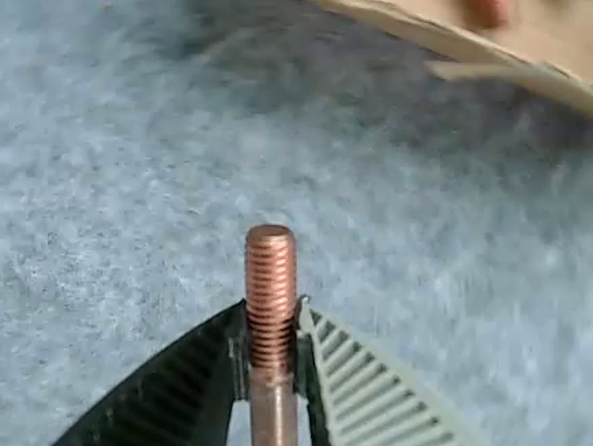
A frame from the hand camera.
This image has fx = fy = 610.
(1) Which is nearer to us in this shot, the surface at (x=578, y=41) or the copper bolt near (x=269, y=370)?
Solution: the copper bolt near (x=269, y=370)
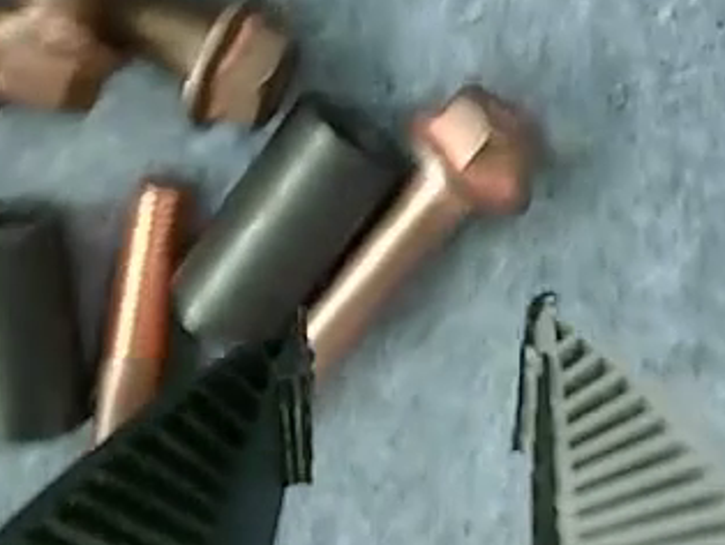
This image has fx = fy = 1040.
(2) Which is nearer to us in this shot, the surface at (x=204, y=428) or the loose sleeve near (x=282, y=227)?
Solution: the surface at (x=204, y=428)
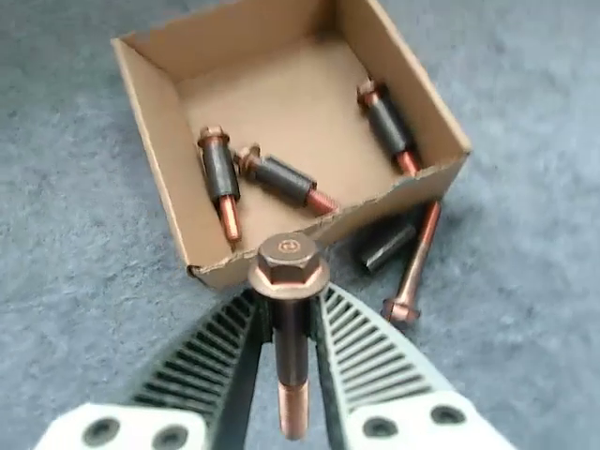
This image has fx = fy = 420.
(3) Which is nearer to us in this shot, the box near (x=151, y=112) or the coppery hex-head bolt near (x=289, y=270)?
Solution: the coppery hex-head bolt
